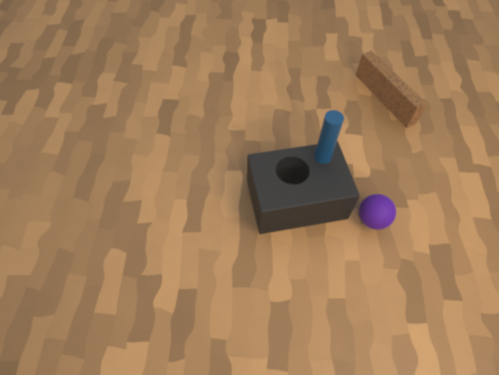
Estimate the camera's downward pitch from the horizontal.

58 degrees

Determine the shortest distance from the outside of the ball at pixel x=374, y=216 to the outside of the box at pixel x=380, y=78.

13.6 centimeters

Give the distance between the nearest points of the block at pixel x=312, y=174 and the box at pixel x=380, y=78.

13.0 centimeters

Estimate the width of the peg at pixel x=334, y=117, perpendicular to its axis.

1.9 centimeters

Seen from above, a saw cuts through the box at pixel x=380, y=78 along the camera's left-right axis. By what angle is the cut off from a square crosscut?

29 degrees

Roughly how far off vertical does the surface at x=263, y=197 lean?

90 degrees

